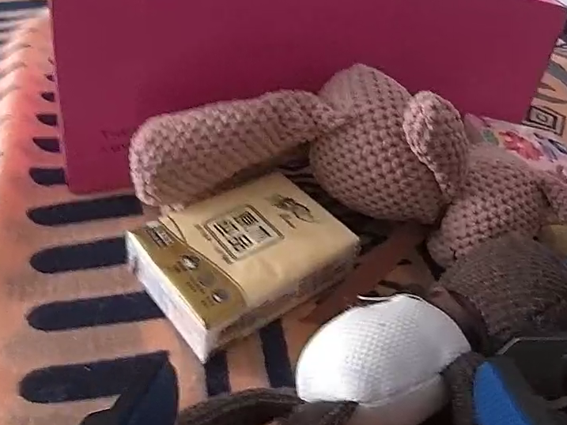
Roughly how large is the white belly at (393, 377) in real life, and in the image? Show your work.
Real span ≈ 3.7 cm
Opposite edges: (341, 314), (427, 419)
Span in the image = √((427 − 341)² + (419 − 314)²) = 136 px
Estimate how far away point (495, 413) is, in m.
0.10
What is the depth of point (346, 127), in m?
0.18
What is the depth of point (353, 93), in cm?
18.4
